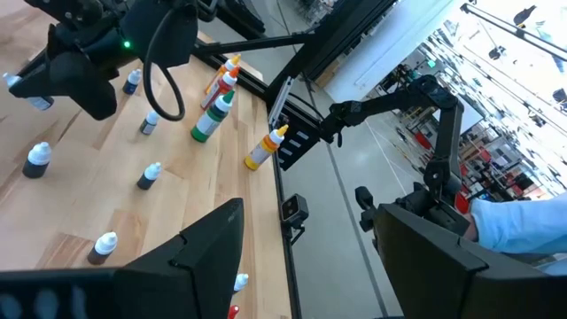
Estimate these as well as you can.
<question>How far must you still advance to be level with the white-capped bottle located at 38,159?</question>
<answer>177 millimetres</answer>
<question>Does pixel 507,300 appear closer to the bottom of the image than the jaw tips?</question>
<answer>Yes</answer>
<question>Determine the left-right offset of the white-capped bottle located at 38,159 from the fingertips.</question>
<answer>Left 265 millimetres</answer>
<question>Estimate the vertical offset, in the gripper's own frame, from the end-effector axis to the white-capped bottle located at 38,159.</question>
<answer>Down 41 millimetres</answer>
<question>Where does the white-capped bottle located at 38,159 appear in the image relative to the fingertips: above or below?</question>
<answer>Above</answer>
